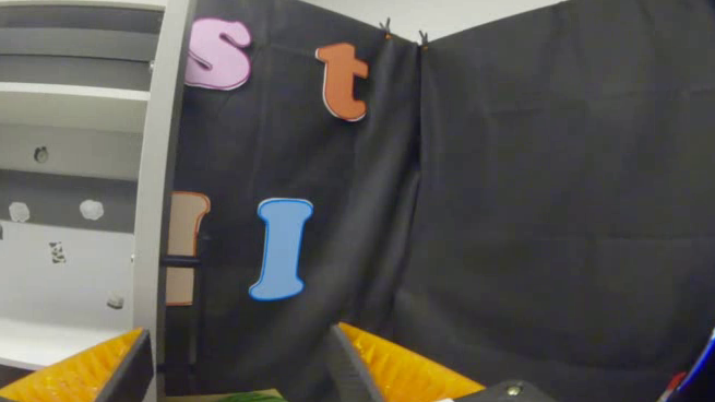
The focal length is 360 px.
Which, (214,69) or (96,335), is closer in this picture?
(96,335)

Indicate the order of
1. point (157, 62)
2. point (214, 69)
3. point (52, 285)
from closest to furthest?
point (157, 62) < point (52, 285) < point (214, 69)

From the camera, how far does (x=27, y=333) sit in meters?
0.384

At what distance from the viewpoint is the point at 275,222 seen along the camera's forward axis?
2.894 ft

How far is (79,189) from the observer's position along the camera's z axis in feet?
1.711

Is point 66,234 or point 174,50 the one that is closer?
point 174,50

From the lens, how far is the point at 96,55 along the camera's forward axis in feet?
1.605

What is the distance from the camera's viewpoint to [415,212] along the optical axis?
113.1 cm

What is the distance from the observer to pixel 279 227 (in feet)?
2.922

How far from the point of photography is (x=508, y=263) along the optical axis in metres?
0.883

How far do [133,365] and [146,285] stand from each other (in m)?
0.080

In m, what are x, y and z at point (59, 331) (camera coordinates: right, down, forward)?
(-0.535, 0.305, 0.445)

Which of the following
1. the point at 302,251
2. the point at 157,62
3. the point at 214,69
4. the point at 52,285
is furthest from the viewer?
the point at 302,251

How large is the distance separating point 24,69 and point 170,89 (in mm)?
633

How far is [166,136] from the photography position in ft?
0.582

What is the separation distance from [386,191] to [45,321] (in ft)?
3.177

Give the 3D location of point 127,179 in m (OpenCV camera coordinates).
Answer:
(-0.450, -0.046, 0.582)

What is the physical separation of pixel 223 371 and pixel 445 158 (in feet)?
3.193

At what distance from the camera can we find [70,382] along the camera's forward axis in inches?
2.86

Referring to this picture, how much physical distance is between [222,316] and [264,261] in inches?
7.98

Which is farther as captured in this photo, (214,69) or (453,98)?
(453,98)

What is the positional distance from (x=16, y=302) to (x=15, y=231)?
17.7 centimetres

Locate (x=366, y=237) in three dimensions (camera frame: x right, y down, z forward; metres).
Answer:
(0.028, 0.120, 1.023)
